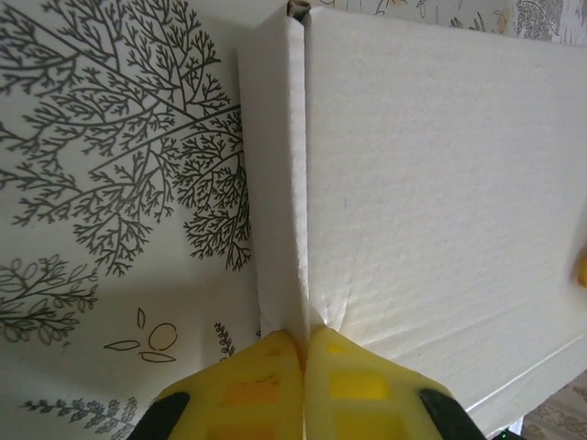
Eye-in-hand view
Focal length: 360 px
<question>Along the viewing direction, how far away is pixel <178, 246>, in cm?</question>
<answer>Estimated at 8.7 cm.</answer>
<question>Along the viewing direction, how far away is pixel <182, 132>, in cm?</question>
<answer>Estimated at 8.2 cm.</answer>
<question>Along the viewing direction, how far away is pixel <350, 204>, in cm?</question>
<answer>Estimated at 8.5 cm.</answer>
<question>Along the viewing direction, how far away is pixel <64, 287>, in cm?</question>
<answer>Estimated at 7.0 cm.</answer>
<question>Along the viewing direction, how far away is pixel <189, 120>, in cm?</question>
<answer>Estimated at 8.3 cm.</answer>
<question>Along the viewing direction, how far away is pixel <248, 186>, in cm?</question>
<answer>Estimated at 9.4 cm.</answer>
